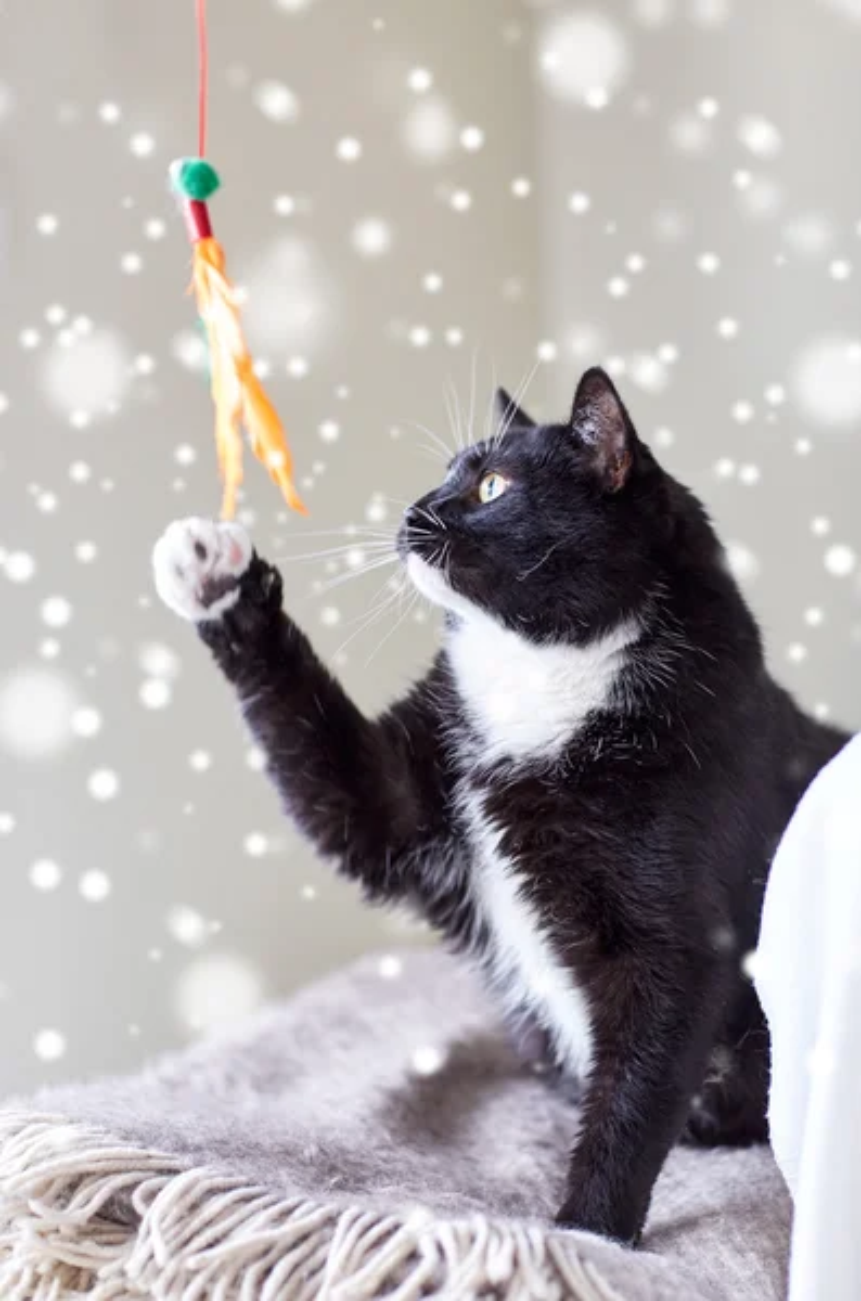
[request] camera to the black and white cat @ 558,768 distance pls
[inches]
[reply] 28.1 in
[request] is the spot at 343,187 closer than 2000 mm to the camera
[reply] Yes
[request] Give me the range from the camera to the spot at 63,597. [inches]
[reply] 35.0 in
